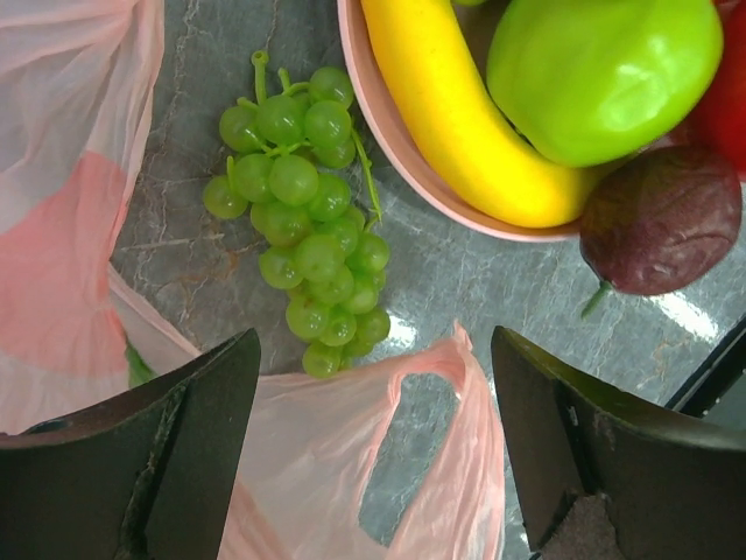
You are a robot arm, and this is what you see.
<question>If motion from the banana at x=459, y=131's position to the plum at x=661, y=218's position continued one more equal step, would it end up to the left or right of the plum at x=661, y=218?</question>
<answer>right</answer>
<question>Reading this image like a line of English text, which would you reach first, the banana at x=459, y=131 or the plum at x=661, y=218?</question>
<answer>the banana</answer>
